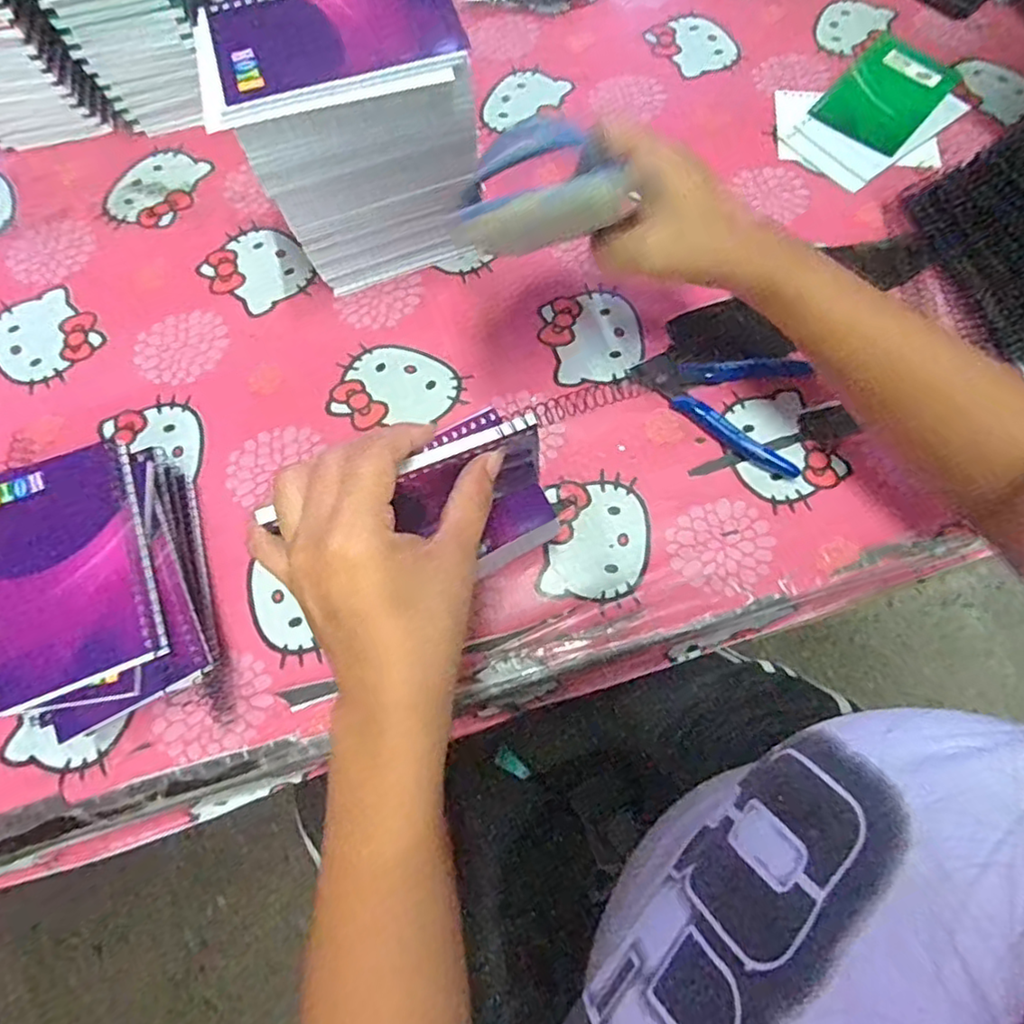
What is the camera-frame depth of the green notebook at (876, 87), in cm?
55.8
